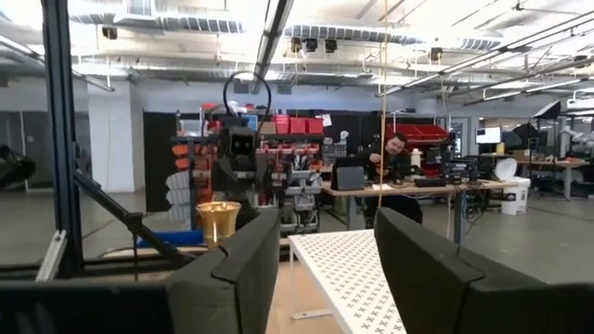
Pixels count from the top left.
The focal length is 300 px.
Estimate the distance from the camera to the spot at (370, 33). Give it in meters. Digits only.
3.74
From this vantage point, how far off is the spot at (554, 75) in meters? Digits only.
4.80
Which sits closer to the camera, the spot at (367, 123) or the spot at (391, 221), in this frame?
spot at (391, 221)
